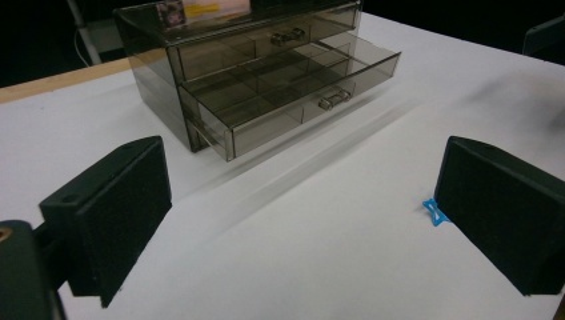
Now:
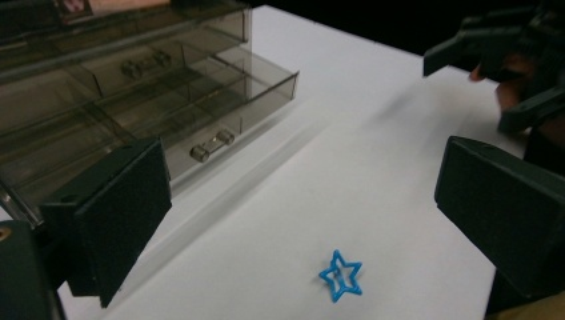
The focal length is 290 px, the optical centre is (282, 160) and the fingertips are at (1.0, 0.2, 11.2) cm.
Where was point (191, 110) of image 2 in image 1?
[308, 80]
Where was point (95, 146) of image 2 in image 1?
[242, 97]
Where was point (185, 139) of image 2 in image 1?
[314, 93]
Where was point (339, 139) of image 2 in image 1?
[432, 114]
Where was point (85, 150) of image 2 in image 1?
[236, 99]
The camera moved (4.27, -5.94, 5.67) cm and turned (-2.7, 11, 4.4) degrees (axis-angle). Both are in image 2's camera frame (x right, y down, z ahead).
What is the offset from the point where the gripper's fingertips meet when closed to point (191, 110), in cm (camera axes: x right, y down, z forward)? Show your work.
Same point in image 1: (308, 80)
Lens distortion: small
Without the rotation = (308, 80) rotated by (2.7, -11, -4.4) degrees = (245, 65)
Disparity in x = 245 − 191 = 54 px
Pixels from centre = 245 − 282 = -37 px
Depth = (focal length × move right − pixels from centre × move ahead) / disparity = (290 × 4.27 − (-37) × 5.67) / 54 = (1238.3 − (-209.79)) / 54 = 1448.09 / 54 = 26.8 cm
Right of the camera = (x − centre x) × depth / focal length = (191 − 282) × 26.8 / 290 = -8.4 cm
Down from the camera = (y − centre y) × depth / focal length = (110 − 160) × 26.8 / 290 = -4.6 cm
From the fingertips = (right, down, depth) − fingertips = (-8.4, -4.6, 26.8) − (1.0, 0.2, 11.2) = (-9.4, -4.8, 15.6) cm
Would the fingertips close on that exact spot? no
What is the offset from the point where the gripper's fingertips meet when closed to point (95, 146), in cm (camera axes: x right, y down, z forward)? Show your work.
Same point in image 1: (242, 97)
Lens distortion: small
Without the rotation = (242, 97) rotated by (2.7, -11, -4.4) degrees = (177, 85)
Disparity in x = 177 − 95 = 82 px
Pixels from centre = 177 − 282 = -105 px
Depth = (focal length × move right − pixels from centre × move ahead) / disparity = (290 × 4.27 − (-105) × 5.67) / 82 = (1238.3 − (-595.35)) / 82 = 1833.65 / 82 = 22.4 cm
Right of the camera ≈ -14.6 cm
Down from the camera ≈ -1.1 cm
From the fingertips = (right, down, depth) − fingertips = (-14.6, -1.1, 22.4) − (1.0, 0.2, 11.2) = (-15.6, -1.3, 11.2) cm
Would the fingertips close on that exact spot? no
